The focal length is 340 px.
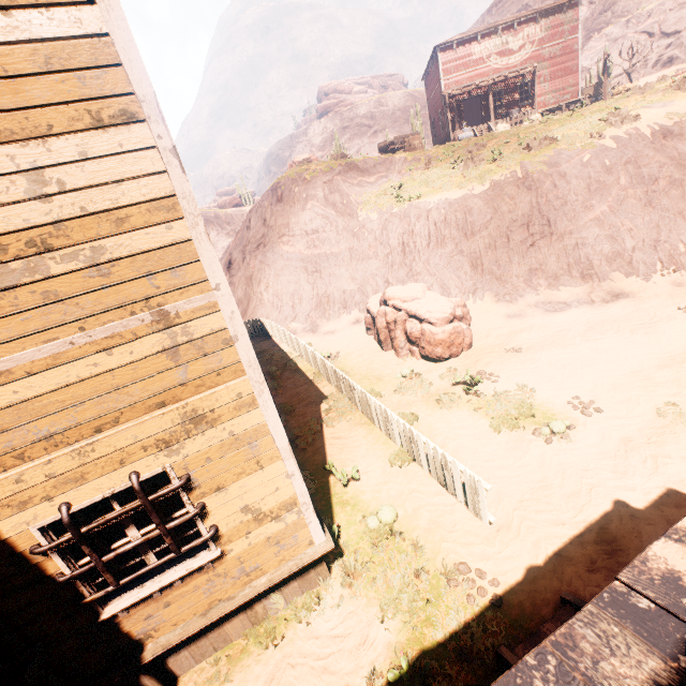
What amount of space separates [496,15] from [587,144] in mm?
62564

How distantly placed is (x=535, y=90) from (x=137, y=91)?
3177cm

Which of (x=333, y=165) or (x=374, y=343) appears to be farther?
(x=333, y=165)

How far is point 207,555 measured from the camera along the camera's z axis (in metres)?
4.47

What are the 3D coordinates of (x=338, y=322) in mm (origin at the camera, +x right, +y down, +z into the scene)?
(-247, -1072, 17594)

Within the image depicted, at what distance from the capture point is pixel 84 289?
326 cm

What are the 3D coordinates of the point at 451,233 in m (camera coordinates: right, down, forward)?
(5.08, -5.13, 16.02)

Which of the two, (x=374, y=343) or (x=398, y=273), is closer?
(x=374, y=343)

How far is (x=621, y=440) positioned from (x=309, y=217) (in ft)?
58.5

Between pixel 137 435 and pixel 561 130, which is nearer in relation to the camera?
pixel 137 435

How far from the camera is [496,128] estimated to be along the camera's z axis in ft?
84.1

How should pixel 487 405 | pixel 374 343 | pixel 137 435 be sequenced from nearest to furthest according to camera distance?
pixel 137 435 < pixel 487 405 < pixel 374 343

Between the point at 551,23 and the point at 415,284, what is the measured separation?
26.7 m

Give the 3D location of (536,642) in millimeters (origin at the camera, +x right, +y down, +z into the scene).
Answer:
(2375, 3678, 4211)

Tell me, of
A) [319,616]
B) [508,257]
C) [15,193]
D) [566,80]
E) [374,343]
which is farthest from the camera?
[566,80]

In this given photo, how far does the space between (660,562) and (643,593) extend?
20cm

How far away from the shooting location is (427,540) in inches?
232

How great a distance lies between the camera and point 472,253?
1571cm

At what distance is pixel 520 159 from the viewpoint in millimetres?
16547

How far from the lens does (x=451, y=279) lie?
15883mm

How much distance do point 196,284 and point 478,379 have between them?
779cm

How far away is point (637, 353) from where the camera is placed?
360 inches

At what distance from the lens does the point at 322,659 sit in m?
4.71
